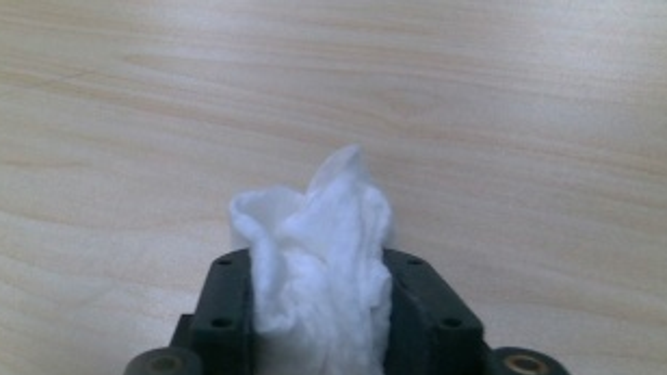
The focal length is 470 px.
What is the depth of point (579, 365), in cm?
10.8
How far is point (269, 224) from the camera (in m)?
0.105
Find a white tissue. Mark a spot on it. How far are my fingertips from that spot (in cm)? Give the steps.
Where the fingertips would meet: pixel (311, 287), depth ≈ 11.2 cm
White tissue: pixel (315, 235), depth ≈ 9.8 cm
Forward = object depth − fingertip depth = 9.8 − 11.2 = -1.4 cm
Right of the fingertips ≈ 0.0 cm
Down from the fingertips ≈ -1.2 cm
Distance = √(forward² + right² + down²) = √((-1.4)² + 0.0² + (-1.2)²) = 1.8 cm
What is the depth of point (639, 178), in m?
0.126
